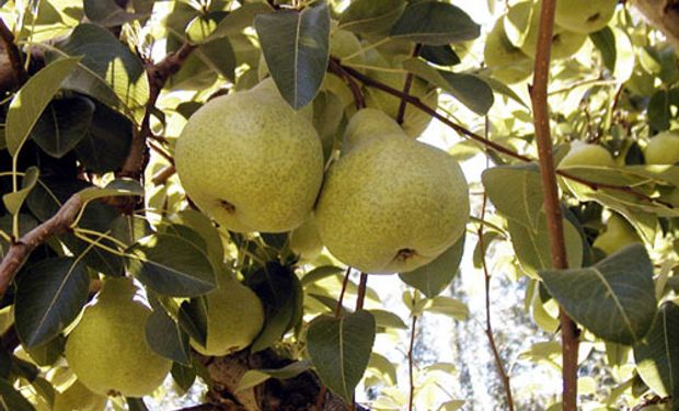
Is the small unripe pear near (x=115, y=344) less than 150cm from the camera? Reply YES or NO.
YES
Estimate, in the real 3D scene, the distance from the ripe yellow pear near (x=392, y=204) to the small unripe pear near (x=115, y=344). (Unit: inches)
8.4in
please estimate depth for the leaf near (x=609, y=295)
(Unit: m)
0.641m
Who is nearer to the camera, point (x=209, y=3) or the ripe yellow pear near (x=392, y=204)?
The ripe yellow pear near (x=392, y=204)
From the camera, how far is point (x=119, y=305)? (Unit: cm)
85.8cm
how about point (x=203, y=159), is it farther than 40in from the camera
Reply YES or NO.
NO
